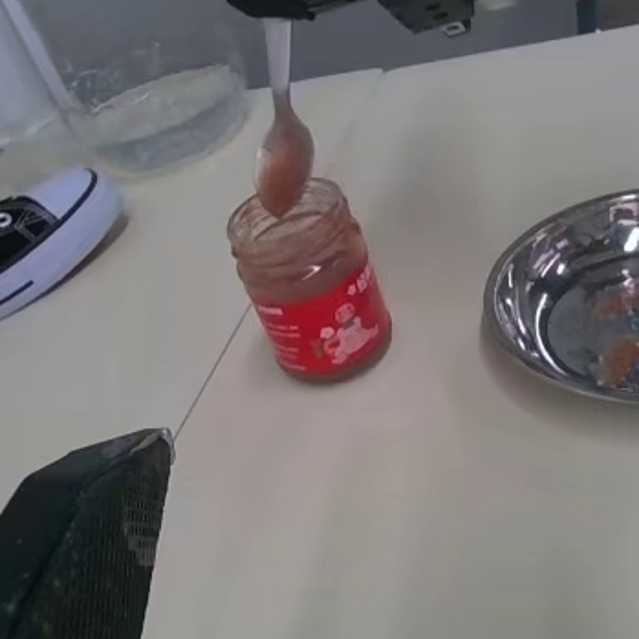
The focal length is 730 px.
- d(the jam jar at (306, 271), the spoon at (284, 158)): 5cm
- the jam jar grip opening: 5cm
